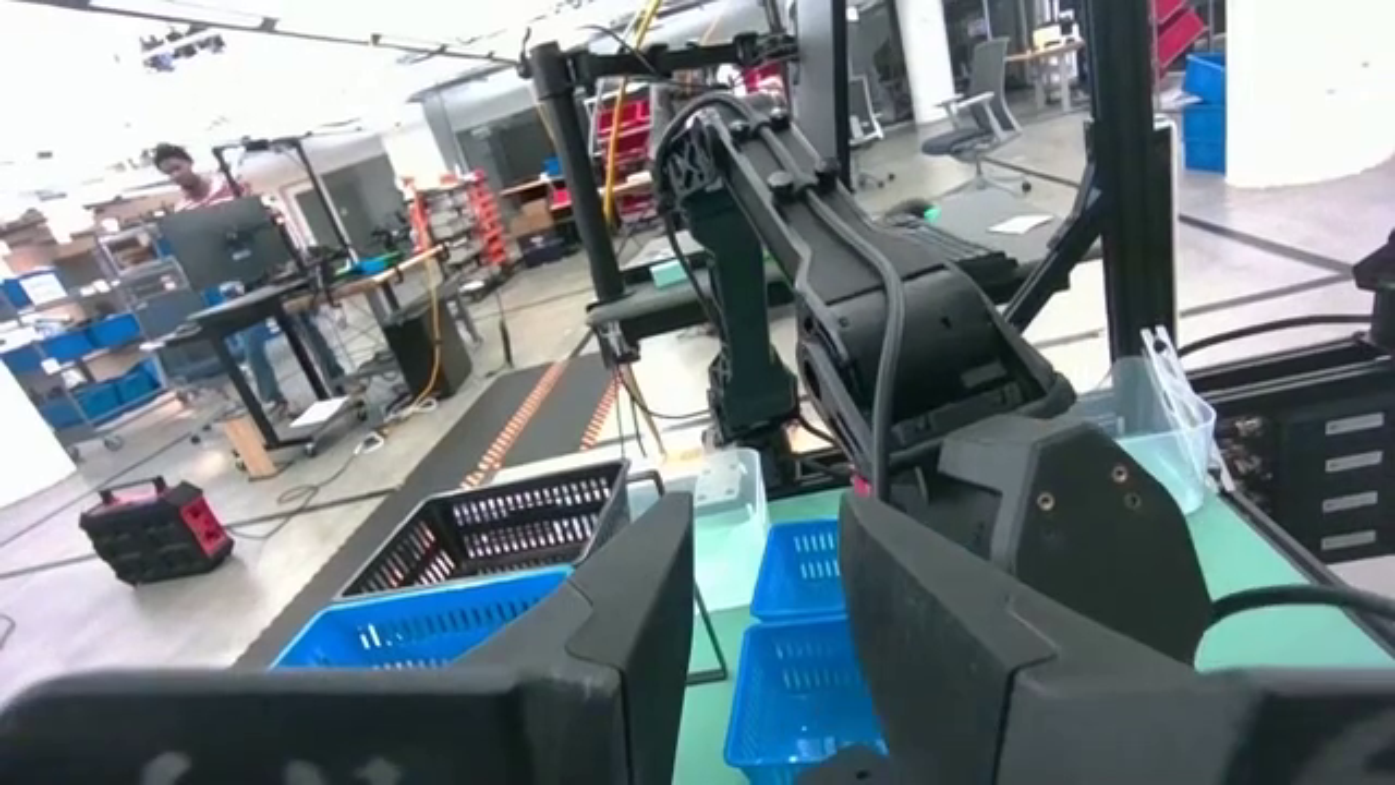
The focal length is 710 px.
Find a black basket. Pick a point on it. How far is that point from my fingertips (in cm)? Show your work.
Where the fingertips would meet: at (769, 522), depth ≈ 11.0 cm
Black basket: at (530, 524), depth ≈ 47.4 cm
Forward = object depth - fingertip depth = 47.4 - 11.0 = 36.4 cm
Right of the fingertips ≈ -12.6 cm
Down from the fingertips ≈ 6.5 cm
Distance = √(forward² + right² + down²) = √(36.4² + (-12.6)² + 6.5²) = 39.1 cm
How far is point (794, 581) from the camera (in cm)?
59.3
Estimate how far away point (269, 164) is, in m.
4.532
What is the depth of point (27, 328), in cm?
439.9
